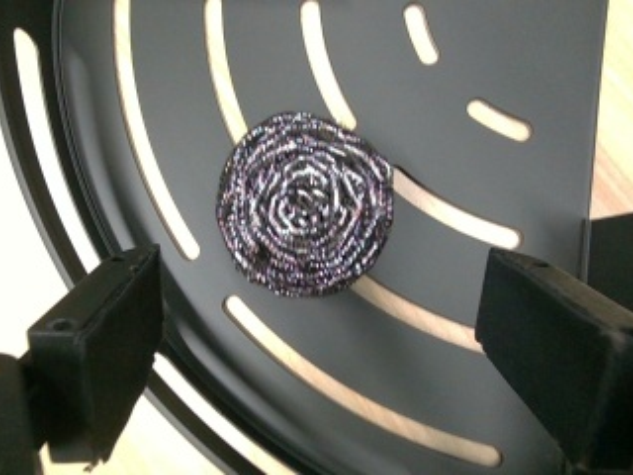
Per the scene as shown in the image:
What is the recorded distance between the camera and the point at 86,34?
17.5 cm

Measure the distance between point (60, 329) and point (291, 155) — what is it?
0.088m

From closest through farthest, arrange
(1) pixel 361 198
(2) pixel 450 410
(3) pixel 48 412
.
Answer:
(3) pixel 48 412 < (1) pixel 361 198 < (2) pixel 450 410

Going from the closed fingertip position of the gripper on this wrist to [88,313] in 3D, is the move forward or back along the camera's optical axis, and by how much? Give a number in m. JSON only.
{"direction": "back", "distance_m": 0.047}

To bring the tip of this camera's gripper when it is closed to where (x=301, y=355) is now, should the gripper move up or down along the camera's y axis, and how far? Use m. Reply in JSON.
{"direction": "down", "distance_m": 0.040}

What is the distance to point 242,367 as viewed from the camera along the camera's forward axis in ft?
0.555

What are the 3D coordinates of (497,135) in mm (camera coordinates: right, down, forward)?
(69, -39, 171)

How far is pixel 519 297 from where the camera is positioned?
88mm

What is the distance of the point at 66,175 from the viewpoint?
16.4 cm

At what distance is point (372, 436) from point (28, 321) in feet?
0.496

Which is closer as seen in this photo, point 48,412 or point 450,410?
point 48,412

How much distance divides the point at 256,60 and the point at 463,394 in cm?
15.5

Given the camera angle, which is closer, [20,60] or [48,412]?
[48,412]

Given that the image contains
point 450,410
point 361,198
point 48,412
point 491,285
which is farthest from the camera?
point 450,410

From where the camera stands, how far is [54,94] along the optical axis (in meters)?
0.171

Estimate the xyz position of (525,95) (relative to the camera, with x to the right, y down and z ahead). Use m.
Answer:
(0.079, -0.054, 0.171)

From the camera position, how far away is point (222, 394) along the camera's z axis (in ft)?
0.551

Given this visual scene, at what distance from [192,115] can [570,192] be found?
150 millimetres

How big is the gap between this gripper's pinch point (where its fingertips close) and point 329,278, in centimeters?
2.5

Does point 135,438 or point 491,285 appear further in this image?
point 135,438

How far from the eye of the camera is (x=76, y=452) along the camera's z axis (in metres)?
0.064

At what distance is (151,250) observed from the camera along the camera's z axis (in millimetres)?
90

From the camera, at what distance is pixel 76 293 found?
7.2cm

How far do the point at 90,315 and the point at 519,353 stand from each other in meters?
0.079

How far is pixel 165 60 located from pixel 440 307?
15.0 centimetres

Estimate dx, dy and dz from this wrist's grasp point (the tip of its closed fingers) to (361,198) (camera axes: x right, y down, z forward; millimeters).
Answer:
(15, -18, 20)

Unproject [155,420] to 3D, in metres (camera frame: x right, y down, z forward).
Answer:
(-0.066, 0.075, 0.171)
